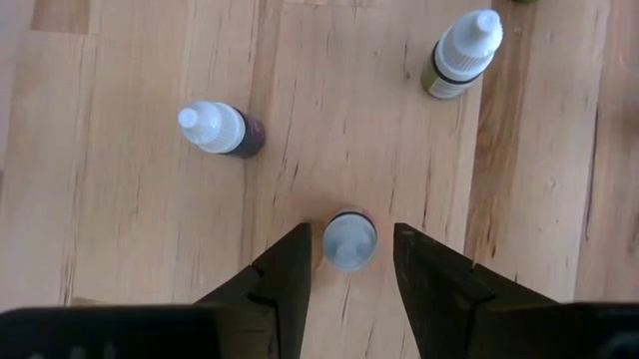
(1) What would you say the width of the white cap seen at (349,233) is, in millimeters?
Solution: 18
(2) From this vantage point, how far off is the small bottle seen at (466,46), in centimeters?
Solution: 9.4
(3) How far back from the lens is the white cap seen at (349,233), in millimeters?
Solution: 101
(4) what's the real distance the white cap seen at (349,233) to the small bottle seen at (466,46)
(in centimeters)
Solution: 6.5
